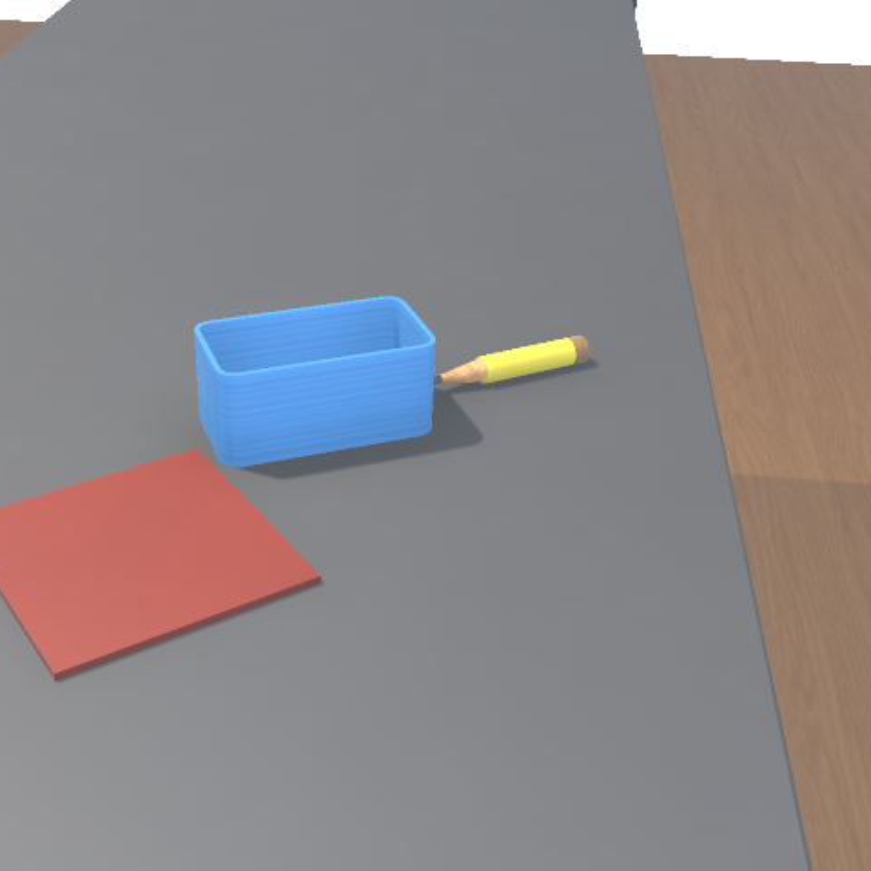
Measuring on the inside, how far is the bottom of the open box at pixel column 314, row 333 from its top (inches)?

1.7

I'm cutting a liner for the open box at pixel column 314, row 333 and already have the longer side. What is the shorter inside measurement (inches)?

1.9

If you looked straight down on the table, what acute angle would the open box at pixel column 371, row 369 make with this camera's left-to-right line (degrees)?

22

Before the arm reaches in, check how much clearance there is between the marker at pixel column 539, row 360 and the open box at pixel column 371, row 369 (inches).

0.3

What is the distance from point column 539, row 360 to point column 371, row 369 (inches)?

4.4

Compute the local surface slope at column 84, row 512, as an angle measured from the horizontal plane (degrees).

0

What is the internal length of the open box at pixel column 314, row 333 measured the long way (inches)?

3.8

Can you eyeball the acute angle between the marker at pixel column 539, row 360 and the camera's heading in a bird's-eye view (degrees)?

61

